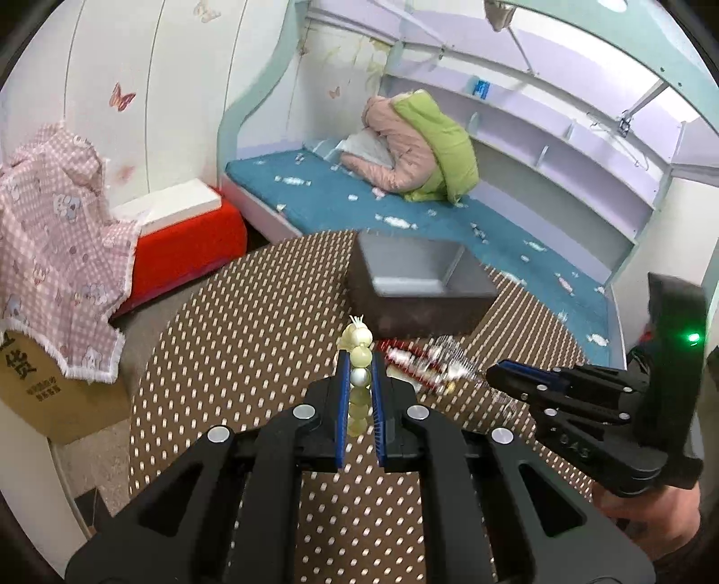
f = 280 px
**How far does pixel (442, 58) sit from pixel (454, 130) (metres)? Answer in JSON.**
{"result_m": 0.68}

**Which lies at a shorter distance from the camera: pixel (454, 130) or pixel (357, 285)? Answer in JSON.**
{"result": "pixel (357, 285)"}

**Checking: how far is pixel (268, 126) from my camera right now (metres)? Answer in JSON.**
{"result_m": 1.24}

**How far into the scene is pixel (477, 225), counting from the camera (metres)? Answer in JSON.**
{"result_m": 1.27}

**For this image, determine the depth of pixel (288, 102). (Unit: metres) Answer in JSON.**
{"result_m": 1.21}

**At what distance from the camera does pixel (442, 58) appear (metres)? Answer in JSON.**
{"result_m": 1.25}

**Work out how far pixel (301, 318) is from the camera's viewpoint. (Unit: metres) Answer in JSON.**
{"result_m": 0.27}

